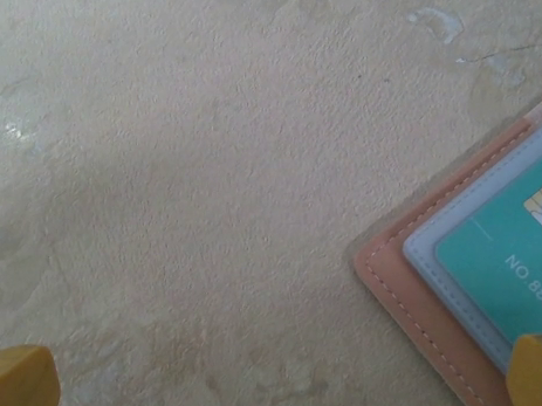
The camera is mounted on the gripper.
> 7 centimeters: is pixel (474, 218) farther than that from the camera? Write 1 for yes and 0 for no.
1
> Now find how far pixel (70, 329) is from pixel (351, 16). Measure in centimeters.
12.0
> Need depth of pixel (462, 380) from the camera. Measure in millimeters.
110
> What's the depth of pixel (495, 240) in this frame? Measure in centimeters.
10.6
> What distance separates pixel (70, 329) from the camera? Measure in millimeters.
129
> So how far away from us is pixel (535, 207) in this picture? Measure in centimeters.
10.7
